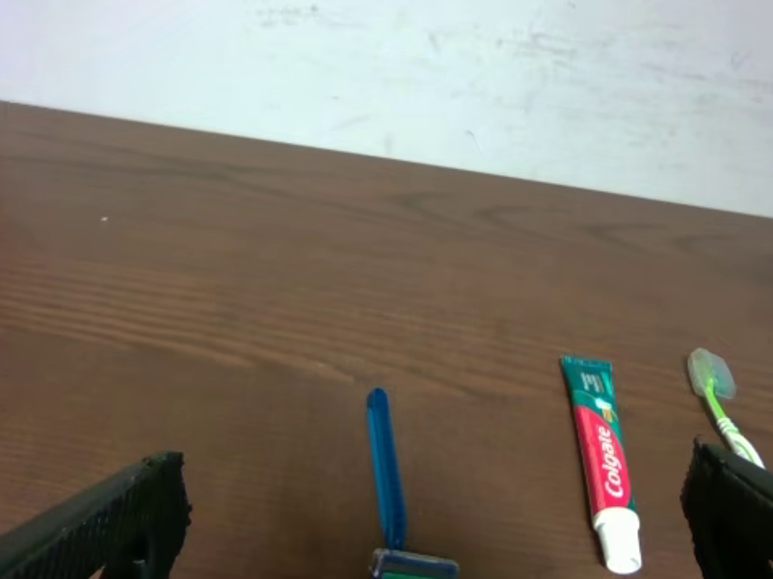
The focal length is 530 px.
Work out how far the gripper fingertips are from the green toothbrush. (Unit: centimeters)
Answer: 31.9 cm.
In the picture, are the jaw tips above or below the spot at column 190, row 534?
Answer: Above.
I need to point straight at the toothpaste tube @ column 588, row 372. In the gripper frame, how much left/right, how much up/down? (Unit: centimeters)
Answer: Right 10.6 cm; down 12.5 cm.
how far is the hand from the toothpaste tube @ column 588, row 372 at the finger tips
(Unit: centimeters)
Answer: 26.8 cm.
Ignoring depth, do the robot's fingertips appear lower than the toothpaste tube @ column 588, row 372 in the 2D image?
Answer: Yes.
